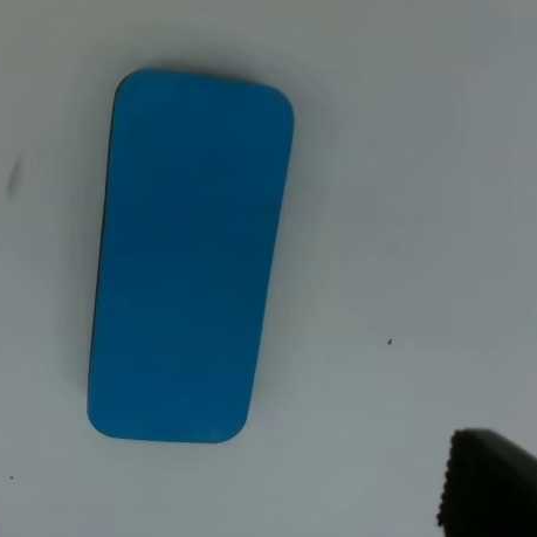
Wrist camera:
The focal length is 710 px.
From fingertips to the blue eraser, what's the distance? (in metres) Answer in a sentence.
The Euclidean distance from the gripper fingertips to the blue eraser is 0.082 metres.

